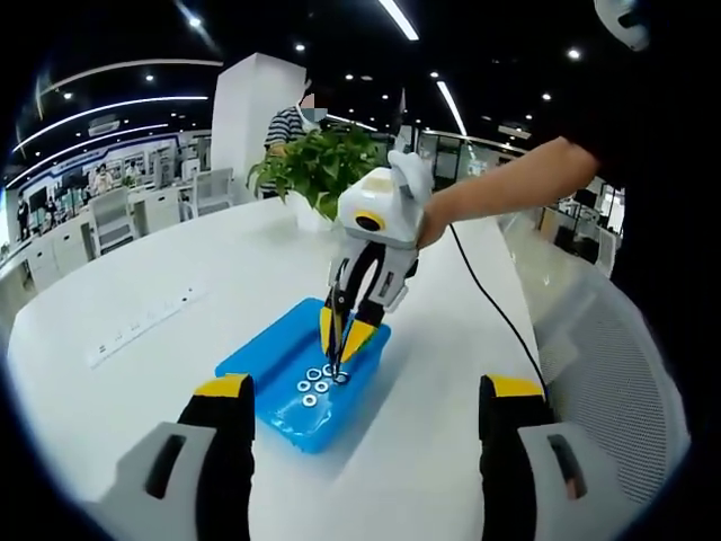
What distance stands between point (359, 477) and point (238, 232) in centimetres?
72.8

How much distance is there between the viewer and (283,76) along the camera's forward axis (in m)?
2.430

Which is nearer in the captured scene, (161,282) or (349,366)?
(349,366)

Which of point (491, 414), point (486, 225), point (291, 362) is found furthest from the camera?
point (486, 225)

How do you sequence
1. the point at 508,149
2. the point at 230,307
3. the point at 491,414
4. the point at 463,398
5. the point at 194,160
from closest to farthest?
the point at 491,414 < the point at 463,398 < the point at 230,307 < the point at 194,160 < the point at 508,149

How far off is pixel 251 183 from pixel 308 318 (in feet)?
1.589

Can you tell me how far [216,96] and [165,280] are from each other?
145.78 inches

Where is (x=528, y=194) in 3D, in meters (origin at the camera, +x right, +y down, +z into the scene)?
(0.201, -0.096, 0.233)

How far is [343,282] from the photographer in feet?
0.793

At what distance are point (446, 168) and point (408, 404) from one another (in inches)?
249.47

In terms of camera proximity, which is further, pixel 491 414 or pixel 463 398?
pixel 463 398

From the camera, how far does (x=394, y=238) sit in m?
0.218

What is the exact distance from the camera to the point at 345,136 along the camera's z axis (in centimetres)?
61.3

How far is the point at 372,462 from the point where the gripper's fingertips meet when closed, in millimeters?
129

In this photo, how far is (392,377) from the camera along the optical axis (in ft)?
0.883

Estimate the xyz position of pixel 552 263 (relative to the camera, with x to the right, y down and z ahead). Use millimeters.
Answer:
(3202, -153, 3176)

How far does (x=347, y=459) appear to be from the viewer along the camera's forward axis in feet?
0.559

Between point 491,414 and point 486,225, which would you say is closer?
point 491,414

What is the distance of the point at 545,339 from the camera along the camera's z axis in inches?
13.36

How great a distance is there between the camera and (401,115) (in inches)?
65.36

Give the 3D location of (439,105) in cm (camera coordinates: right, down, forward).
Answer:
(157.3, -354.7, 399.6)

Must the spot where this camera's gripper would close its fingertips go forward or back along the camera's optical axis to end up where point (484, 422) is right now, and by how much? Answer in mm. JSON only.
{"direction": "back", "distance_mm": 43}

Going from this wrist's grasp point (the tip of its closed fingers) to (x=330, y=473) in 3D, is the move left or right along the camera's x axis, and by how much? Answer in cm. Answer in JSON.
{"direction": "left", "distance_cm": 3.5}

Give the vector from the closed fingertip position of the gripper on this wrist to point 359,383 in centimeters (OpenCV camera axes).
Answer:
(-1.0, 6.0, 11.9)

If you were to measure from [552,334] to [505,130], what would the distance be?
5926 millimetres

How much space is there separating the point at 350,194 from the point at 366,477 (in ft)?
0.825

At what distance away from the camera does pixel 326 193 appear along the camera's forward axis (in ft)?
1.994
